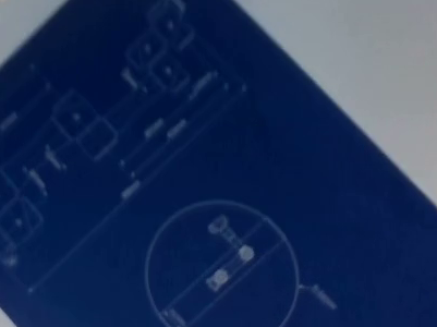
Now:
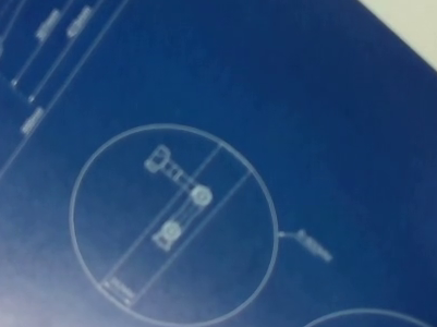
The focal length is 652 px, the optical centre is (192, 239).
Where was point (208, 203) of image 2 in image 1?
[250, 259]
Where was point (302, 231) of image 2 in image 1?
[316, 285]
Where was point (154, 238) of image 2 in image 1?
[207, 281]
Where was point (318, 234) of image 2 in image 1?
[328, 289]
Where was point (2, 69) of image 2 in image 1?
[115, 153]
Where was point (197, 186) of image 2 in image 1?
[244, 246]
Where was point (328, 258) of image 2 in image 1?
[333, 307]
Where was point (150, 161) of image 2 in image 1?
[212, 225]
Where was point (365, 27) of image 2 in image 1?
[370, 153]
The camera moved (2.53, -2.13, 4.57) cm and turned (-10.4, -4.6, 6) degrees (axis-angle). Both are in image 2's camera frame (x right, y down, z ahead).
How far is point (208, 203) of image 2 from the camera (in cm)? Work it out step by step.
Same point in image 1: (250, 259)
Lens distortion: small
Corrected for the turn = (250, 259) rotated by (10.4, 4.6, -6) degrees = (300, 130)
Shift in x = 300 - 208 = 92 px
Pixels from centre = 300 - 192 = 108 px
Depth = (focal length * move right - pixels from centre * move ahead) / shift = (652 * 2.53 - 108 * 4.57) / 92 = (1649.56 - 493.56) / 92 = 1156 / 92 = 12.6 cm
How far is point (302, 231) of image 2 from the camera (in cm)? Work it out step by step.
Same point in image 1: (316, 285)
Lens distortion: small
Corrected for the turn = (316, 285) rotated by (10.4, 4.6, -6) degrees = (370, 150)
Shift in y = 150 - 231 = -81 px
Pixels from centre = 150 - 239 = -89 px
Depth = (focal length * move down - pixels from centre * move ahead) / shift = (652 * (-2.13) - (-89) * 4.57) / (-81) = (-1388.76 - (-406.73)) / (-81) = -982.03 / (-81) = 12.1 cm
